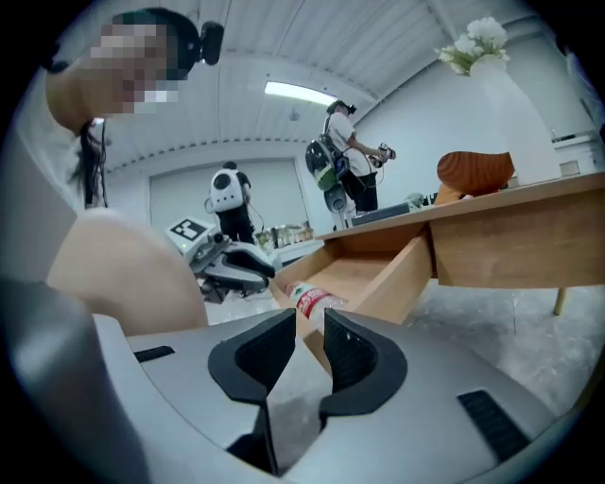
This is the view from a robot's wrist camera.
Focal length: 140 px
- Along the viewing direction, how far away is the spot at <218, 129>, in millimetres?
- ~2045 millimetres.
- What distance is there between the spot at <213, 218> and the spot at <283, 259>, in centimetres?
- ~171.7 centimetres.
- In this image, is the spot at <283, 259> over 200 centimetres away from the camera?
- Yes.
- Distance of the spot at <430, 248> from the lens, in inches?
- ~8.0 inches.
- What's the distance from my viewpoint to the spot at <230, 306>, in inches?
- ~52.9 inches.
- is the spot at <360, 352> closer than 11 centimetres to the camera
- Yes.
